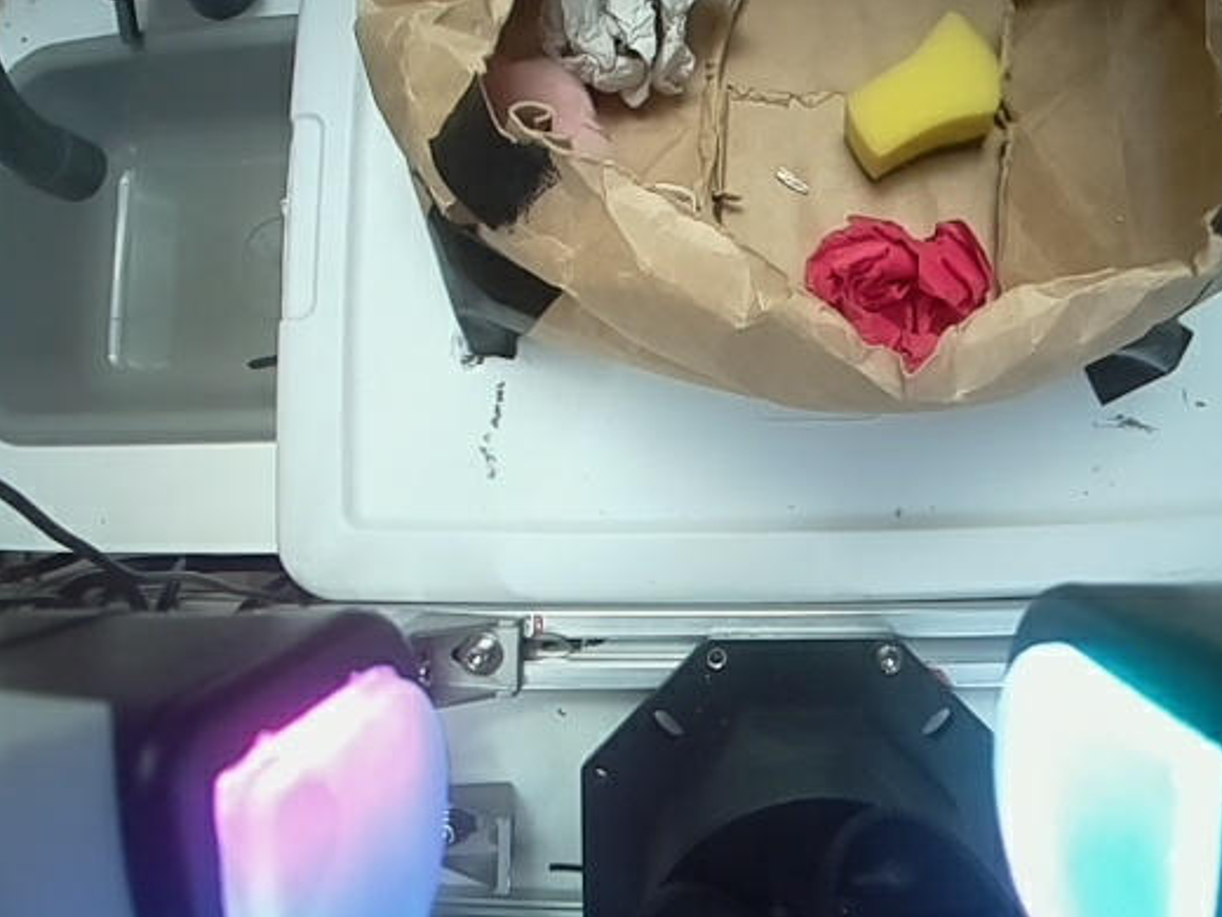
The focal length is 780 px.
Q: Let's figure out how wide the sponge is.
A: Approx. 36 mm.
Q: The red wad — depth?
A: Approx. 254 mm.
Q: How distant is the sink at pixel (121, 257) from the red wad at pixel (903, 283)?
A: Approx. 330 mm.
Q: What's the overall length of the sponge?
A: Approx. 59 mm.
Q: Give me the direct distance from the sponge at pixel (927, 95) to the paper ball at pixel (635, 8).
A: Approx. 104 mm.
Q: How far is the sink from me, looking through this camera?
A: Approx. 327 mm.
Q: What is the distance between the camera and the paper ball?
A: Approx. 258 mm.
